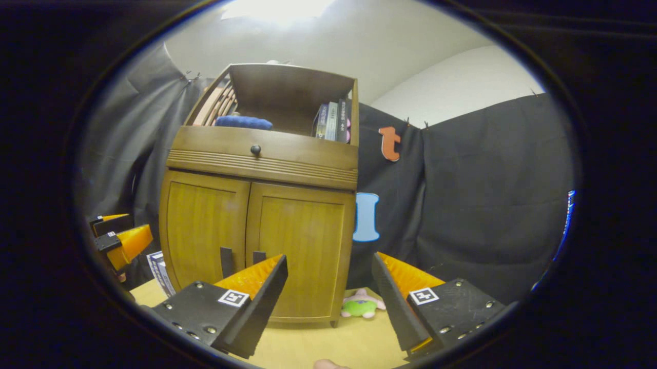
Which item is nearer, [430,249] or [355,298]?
[355,298]

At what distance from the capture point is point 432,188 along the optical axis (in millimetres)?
993

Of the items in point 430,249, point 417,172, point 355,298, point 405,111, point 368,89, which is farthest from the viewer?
point 368,89

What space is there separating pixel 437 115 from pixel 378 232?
130.4cm

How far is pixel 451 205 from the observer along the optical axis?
82.3cm

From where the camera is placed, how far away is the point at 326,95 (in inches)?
27.91

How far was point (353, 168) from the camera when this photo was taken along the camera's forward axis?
0.455 meters

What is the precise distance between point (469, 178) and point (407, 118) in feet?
2.548

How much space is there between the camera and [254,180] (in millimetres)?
377

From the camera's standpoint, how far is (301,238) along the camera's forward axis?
389 millimetres

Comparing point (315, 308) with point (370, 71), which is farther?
point (370, 71)

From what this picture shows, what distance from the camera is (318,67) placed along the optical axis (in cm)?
163.7

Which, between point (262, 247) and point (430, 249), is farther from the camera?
point (430, 249)

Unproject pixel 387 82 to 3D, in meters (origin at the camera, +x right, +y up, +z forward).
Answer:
(0.858, 1.761, 1.831)

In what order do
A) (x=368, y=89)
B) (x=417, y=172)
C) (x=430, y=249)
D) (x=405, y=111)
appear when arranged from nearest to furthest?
(x=430, y=249) < (x=417, y=172) < (x=405, y=111) < (x=368, y=89)

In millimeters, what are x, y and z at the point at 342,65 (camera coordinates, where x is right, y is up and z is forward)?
(172, 1831, 1598)

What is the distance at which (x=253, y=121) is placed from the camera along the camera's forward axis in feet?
1.362

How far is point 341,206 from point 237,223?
271 millimetres

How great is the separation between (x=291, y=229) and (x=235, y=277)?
0.296 metres

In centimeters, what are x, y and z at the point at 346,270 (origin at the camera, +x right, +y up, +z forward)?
(4.9, -25.9, 40.6)

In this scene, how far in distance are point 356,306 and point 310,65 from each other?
2.650 metres

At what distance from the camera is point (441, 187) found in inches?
36.64

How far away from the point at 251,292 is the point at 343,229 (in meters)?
0.353
